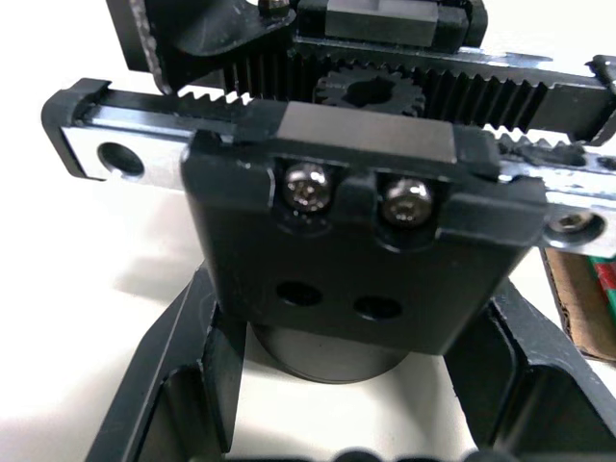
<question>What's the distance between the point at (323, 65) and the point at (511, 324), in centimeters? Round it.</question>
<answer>About 5 cm</answer>
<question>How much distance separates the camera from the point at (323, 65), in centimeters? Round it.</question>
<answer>About 6 cm</answer>
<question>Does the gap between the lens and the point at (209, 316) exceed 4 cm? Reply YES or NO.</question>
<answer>YES</answer>
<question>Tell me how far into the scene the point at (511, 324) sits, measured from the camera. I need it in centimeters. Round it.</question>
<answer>About 6 cm</answer>
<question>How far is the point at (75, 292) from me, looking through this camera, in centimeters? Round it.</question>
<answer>About 10 cm</answer>
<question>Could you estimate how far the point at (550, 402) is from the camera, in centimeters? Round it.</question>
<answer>About 6 cm</answer>
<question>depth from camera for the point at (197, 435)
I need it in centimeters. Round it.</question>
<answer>About 6 cm</answer>
